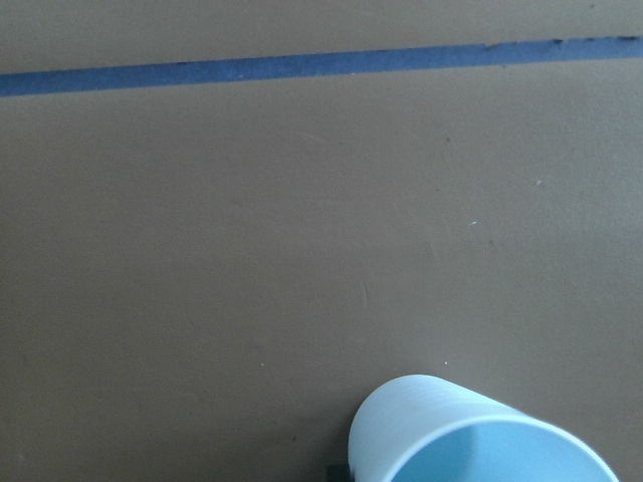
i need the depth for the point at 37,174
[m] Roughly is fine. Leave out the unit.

0.20

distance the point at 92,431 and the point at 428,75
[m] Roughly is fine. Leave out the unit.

0.21

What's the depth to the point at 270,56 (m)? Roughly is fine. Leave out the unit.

0.21

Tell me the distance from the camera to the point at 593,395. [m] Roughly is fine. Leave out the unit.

0.20

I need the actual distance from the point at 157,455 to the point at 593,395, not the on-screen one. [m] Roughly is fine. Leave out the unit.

0.19

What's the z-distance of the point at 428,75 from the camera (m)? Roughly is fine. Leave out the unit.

0.21

